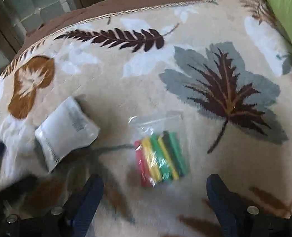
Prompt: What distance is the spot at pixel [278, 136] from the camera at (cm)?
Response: Approximately 13.2 centimeters.

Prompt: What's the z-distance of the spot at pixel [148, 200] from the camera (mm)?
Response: Close to 131 millimeters.

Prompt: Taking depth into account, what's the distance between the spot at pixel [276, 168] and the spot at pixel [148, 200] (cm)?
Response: Around 12.1 centimeters.

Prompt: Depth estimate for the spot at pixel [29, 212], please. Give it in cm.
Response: 13.7 centimeters, roughly.

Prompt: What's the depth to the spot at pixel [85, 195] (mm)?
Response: That's 88 millimeters.

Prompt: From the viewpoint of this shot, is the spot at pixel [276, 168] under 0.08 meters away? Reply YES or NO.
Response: NO.

